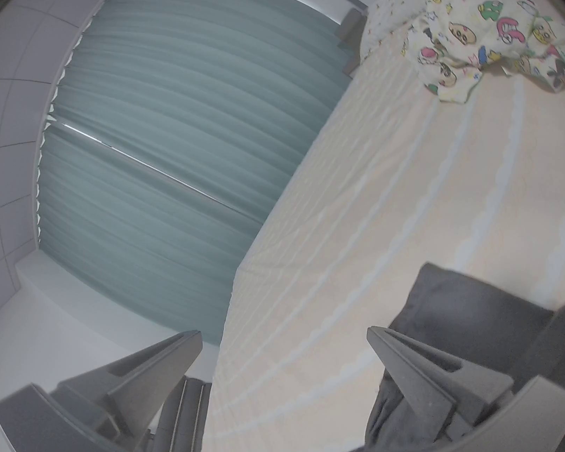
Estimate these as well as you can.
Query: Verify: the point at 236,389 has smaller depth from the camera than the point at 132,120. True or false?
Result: true
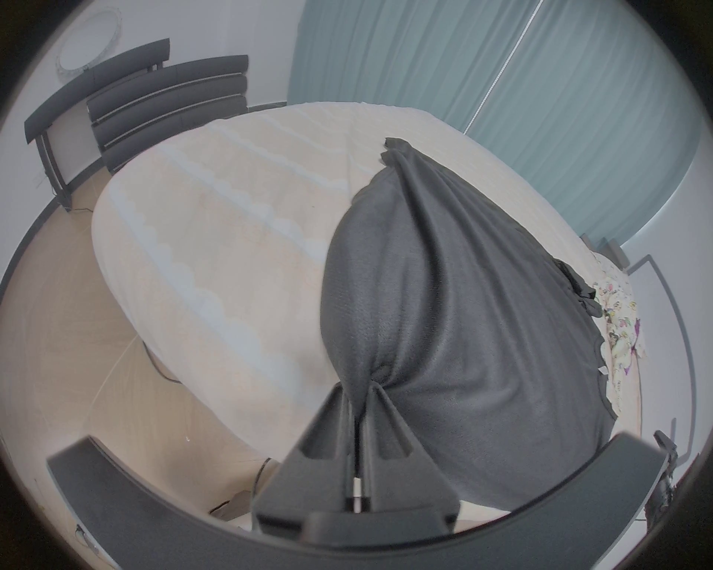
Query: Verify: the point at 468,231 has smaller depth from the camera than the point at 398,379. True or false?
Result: false
